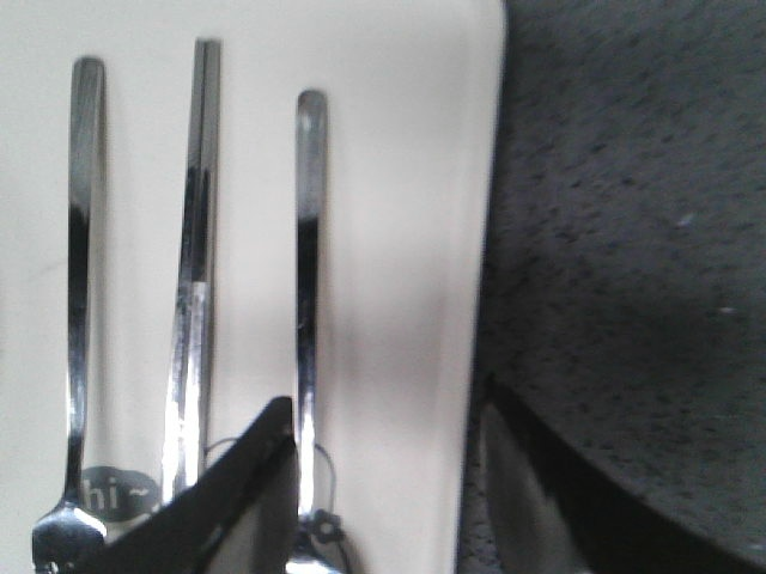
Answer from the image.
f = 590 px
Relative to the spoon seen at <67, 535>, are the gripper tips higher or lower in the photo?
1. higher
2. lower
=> 1. higher
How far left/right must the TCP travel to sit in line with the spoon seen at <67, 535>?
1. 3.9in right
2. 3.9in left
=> 2. 3.9in left
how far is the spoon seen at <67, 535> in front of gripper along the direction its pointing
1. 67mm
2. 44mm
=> 2. 44mm
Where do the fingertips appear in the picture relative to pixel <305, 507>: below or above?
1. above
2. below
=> 1. above
